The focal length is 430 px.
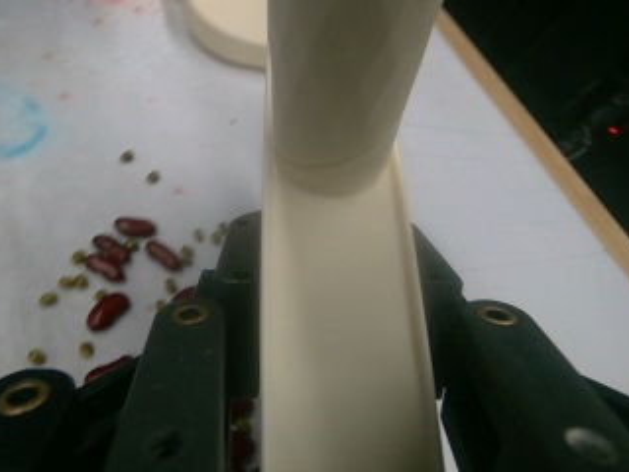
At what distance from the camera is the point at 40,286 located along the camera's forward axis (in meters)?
0.142

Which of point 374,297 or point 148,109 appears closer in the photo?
point 374,297

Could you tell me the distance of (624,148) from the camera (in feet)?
5.165

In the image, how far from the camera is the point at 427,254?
91 millimetres

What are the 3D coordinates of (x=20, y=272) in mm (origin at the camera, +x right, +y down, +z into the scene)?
(-103, 13, 141)

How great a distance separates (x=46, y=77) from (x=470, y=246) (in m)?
0.248

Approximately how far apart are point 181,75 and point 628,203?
172.4 cm

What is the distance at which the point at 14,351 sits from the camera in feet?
0.419

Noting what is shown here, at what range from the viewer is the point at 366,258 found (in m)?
0.083

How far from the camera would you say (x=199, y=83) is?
24.2 cm

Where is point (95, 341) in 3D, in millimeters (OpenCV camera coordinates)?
(-75, 36, 140)

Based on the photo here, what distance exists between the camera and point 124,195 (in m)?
0.178

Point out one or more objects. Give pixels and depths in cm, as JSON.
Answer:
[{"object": "beans", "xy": [113, 270], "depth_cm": 15.4}, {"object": "brush handle", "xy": [341, 295], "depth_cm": 7.9}]

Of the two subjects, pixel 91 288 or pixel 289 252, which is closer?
pixel 289 252

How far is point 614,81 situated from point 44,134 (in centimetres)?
179.5

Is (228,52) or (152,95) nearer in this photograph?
(152,95)

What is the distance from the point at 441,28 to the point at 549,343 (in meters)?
0.512

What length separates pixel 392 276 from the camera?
0.081 m
